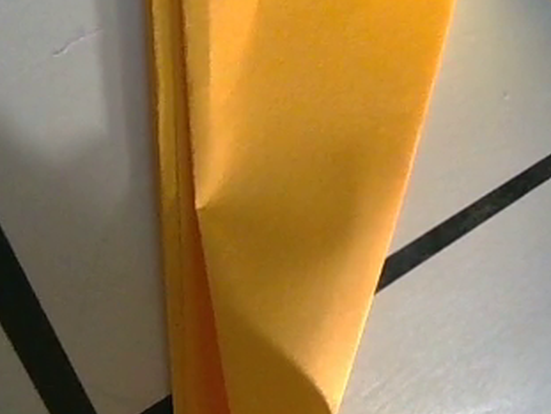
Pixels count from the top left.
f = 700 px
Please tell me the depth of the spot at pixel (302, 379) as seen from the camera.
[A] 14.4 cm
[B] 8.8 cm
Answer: [B] 8.8 cm
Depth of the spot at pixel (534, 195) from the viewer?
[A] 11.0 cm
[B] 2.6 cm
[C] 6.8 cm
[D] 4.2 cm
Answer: [A] 11.0 cm
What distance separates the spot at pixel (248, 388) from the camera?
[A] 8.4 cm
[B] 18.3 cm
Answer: [A] 8.4 cm
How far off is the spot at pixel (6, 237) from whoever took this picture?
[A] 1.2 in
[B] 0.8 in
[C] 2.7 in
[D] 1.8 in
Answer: [C] 2.7 in
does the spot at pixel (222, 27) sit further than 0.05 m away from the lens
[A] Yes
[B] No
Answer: [A] Yes
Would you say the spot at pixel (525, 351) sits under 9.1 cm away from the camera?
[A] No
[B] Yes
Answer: [A] No
